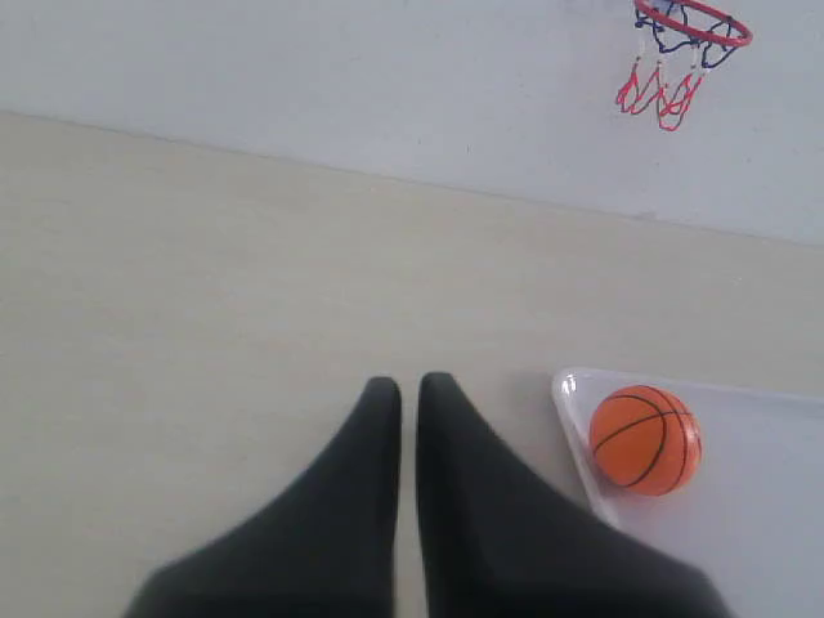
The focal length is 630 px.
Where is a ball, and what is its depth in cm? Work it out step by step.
Location: (644, 439)
Opposite edges: (645, 386), (645, 495)
Size in the image = 495 - 386 = 109 px
Real size ≈ 5.9 cm
Distance = focal length × real size / size in the image = 630 × 5.9 / 109 = 34.1 cm
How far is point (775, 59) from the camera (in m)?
0.628
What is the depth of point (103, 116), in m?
0.662
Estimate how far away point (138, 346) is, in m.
0.396
